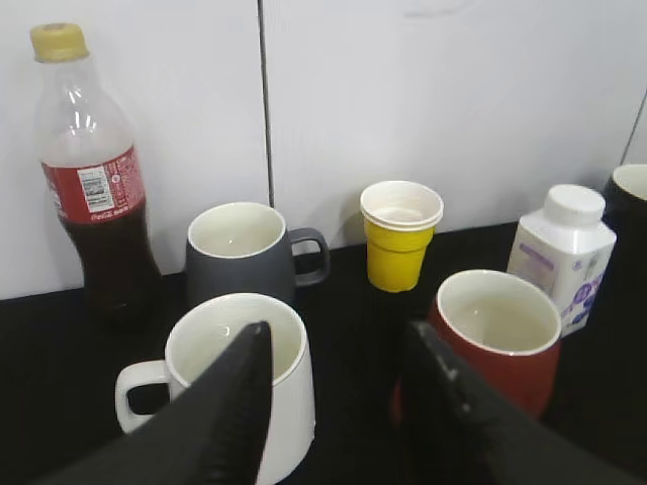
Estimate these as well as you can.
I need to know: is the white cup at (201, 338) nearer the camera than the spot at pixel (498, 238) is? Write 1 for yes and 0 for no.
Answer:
1
